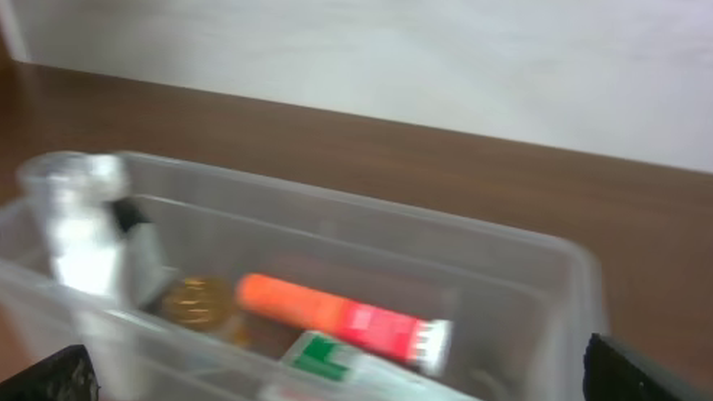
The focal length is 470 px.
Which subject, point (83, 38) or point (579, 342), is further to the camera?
point (83, 38)

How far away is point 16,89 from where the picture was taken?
0.77 m

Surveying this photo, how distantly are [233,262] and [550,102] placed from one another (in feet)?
1.36

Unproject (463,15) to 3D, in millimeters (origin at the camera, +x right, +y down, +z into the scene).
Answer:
(125, -218, 561)

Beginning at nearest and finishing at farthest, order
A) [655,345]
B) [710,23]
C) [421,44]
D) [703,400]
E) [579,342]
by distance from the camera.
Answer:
[703,400]
[579,342]
[655,345]
[710,23]
[421,44]

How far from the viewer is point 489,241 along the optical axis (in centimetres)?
27.1

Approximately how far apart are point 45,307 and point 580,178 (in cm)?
50.3

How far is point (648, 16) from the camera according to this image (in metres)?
0.49

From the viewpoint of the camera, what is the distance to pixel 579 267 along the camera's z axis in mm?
247

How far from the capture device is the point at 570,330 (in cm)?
22.9

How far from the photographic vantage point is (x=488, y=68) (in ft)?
1.90

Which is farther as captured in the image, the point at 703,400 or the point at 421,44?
the point at 421,44

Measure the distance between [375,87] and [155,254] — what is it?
0.41 meters

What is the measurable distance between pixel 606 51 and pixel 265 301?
0.45 m

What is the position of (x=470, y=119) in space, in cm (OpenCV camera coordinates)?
(14.6, -10.5, 61.8)

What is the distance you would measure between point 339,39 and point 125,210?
0.42 m

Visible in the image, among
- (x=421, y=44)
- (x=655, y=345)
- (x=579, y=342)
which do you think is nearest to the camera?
(x=579, y=342)

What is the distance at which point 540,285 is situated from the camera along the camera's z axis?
27.0cm

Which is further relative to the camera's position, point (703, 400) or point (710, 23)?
point (710, 23)

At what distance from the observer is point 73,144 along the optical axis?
57.7 cm

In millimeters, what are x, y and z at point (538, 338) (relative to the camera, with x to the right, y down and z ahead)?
(106, 80, 282)

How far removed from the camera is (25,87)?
0.78 m

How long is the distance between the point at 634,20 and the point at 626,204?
0.624 feet
